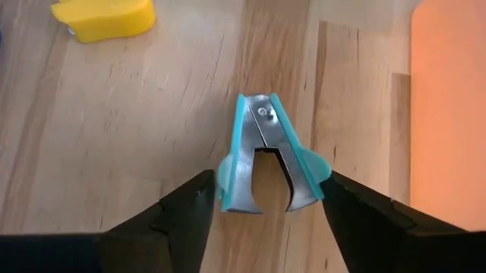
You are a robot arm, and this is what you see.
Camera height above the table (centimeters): 12.2
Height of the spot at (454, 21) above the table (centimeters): 3.1
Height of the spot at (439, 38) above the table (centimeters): 2.3
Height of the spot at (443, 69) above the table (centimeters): 2.4
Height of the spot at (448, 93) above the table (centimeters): 2.7
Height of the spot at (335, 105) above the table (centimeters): 0.0
